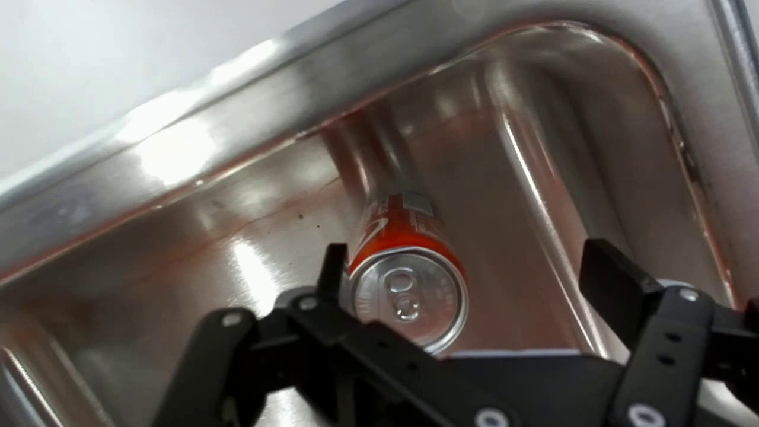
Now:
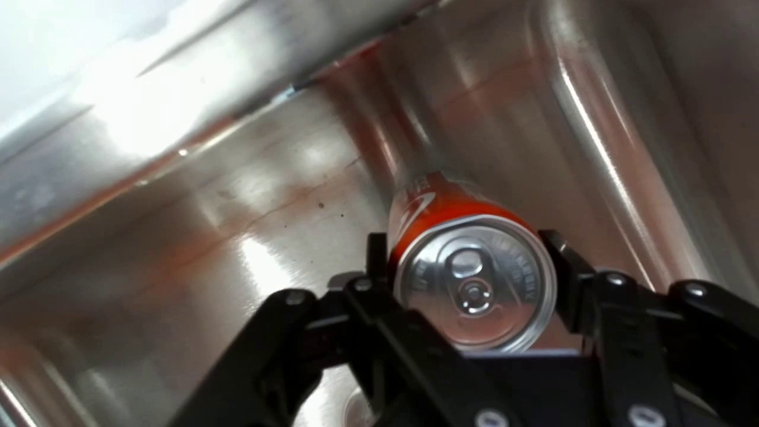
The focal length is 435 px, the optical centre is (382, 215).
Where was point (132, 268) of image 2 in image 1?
[132, 261]
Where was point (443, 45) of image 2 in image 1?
[408, 92]
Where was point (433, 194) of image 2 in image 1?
[386, 220]
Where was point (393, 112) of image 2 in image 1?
[365, 143]
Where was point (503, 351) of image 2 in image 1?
[433, 348]
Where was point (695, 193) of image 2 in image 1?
[603, 227]
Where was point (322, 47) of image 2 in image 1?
[304, 116]
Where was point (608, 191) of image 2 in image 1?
[538, 220]
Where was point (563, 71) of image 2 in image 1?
[505, 121]
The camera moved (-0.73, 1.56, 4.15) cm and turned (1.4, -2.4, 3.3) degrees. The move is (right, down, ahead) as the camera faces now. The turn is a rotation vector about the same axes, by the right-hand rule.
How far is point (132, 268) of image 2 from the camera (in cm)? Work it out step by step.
In image 1: (132, 261)
Lens distortion: small
Corrected for the turn = (132, 261) rotated by (-1.4, 2.4, -3.3) degrees = (158, 284)
Parallax in x = 158 − 132 = 26 px
Pixels from centre = 158 − 382 = -224 px
Depth = (focal length × move right − pixels from centre × move ahead) / parallax = (435 × (-0.73) − (-224) × 4.15) / 26 = (-317.55 − (-929.6)) / 26 = 612.05 / 26 = 23.5 cm
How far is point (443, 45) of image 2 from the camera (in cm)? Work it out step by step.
In image 1: (408, 92)
Lens distortion: small
Corrected for the turn = (408, 92) rotated by (-1.4, 2.4, -3.3) degrees = (419, 101)
Parallax in y = 101 − 45 = 56 px
Pixels from centre = 101 − 215 = -114 px
Depth = (focal length × move down − pixels from centre × move ahead) / parallax = (435 × 1.56 − (-114) × 4.15) / 56 = (678.6 − (-473.1)) / 56 = 1151.7 / 56 = 20.6 cm
